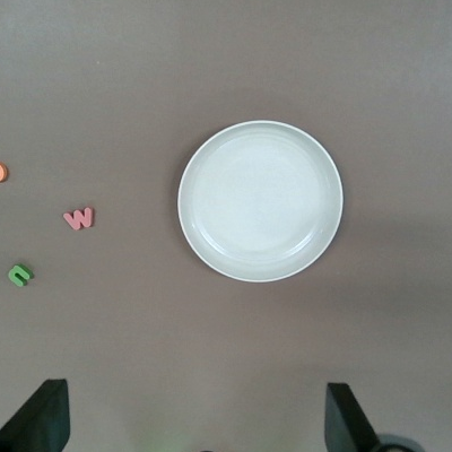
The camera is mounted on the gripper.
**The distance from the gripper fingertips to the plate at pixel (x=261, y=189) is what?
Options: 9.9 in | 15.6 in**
15.6 in

